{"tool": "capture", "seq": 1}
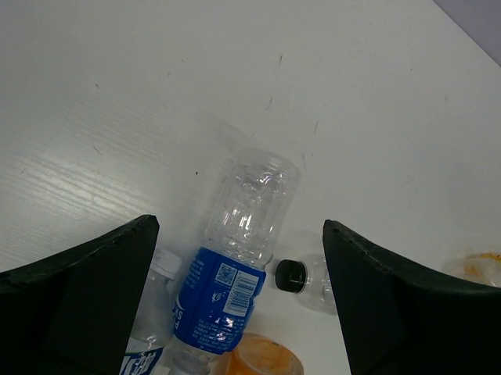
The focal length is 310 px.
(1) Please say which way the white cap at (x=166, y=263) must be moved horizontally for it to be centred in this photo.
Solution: right
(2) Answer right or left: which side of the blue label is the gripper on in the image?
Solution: right
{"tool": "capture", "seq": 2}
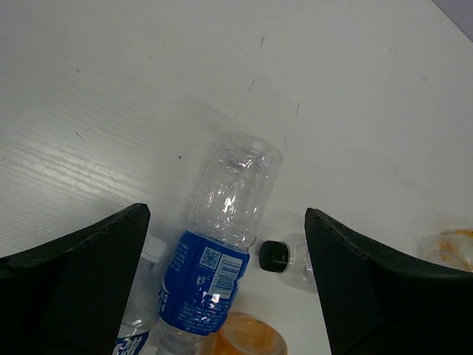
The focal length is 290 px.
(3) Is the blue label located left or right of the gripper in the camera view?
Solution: left
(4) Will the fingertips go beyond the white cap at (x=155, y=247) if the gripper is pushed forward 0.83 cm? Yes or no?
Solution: no
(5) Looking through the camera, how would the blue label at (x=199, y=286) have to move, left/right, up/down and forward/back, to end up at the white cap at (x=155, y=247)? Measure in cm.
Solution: left by 3.4, up by 2.9 and forward by 0.2
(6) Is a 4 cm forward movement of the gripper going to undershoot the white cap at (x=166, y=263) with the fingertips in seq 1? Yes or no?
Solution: no
